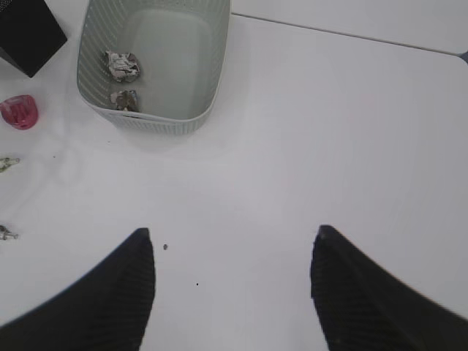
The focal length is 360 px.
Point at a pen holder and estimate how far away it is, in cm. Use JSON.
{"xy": [25, 30], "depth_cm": 40.9}
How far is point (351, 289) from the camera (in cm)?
8.5
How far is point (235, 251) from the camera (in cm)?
44.3
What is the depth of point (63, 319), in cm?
6.9
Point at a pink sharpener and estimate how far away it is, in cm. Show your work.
Location: (19, 111)
Edge pixels: (14, 96), (25, 129)
Size in pixels = √((25 − 14)² + (129 − 96)²) = 35 px
Real size ≈ 4.2 cm
Distance = focal length × real size ÷ size in pixels = 360 × 4.2 ÷ 35 = 43.2 cm
